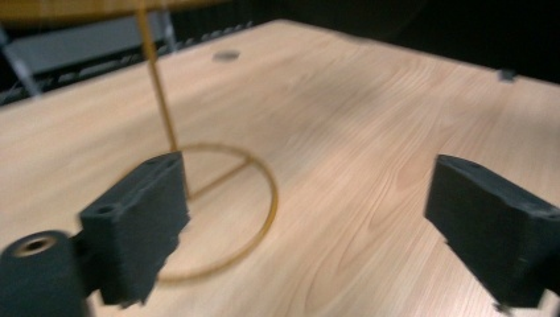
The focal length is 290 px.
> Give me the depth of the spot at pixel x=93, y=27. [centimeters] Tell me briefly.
Somewhere near 146.3 cm.
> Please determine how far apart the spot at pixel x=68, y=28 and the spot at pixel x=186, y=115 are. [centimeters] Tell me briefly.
~150.7 cm
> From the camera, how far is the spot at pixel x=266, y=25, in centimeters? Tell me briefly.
Depth: 69.0 cm.
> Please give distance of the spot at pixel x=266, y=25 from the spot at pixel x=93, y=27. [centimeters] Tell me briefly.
About 126.0 cm.
